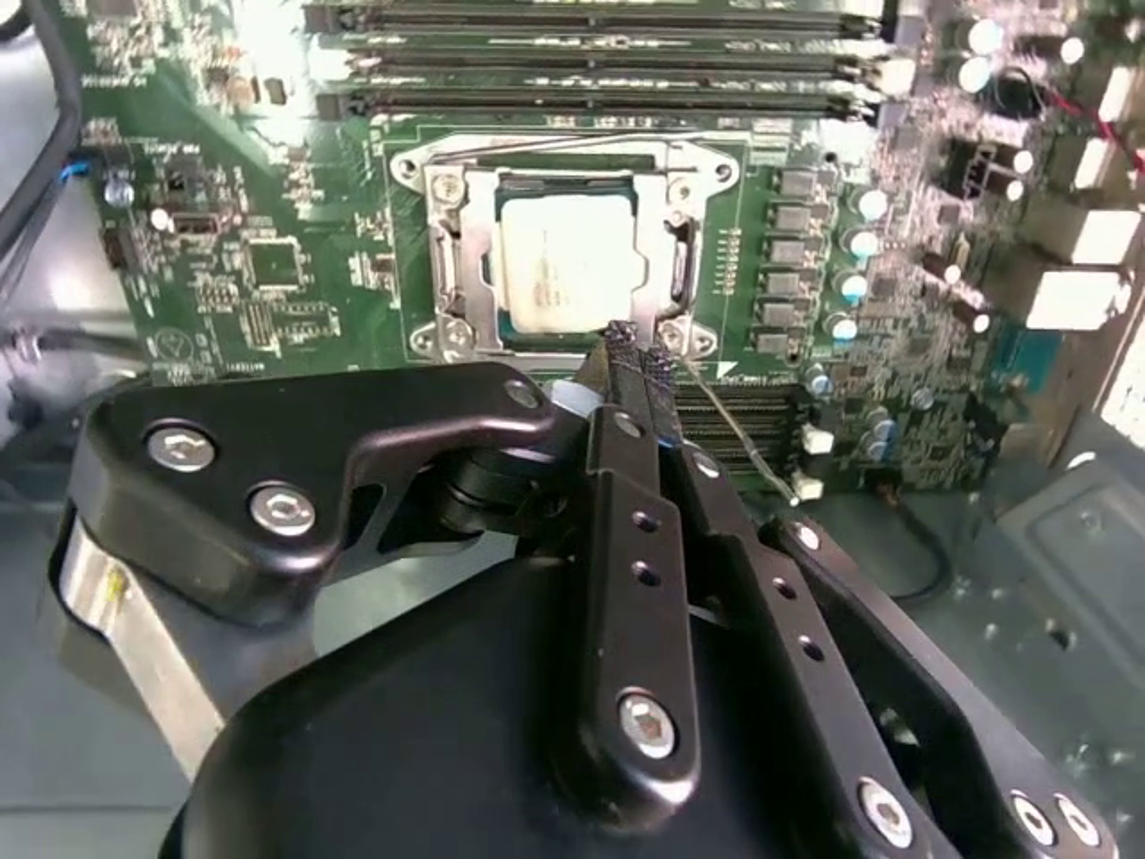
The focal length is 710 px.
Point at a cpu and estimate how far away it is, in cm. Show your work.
Pixel: (569, 260)
Endpoints: (491, 263), (643, 263)
Apparent span = 643 − 491 = 152 px
Actual span ≈ 4.7 cm
Depth = focal length × actual span ÷ apparent span = 710 × 4.7 ÷ 152 = 22.0 cm
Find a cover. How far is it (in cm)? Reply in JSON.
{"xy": [469, 251], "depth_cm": 21.6}
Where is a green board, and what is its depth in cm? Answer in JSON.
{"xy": [271, 269], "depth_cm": 22.5}
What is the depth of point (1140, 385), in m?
0.20
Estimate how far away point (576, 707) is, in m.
0.06
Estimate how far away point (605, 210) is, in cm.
20.8
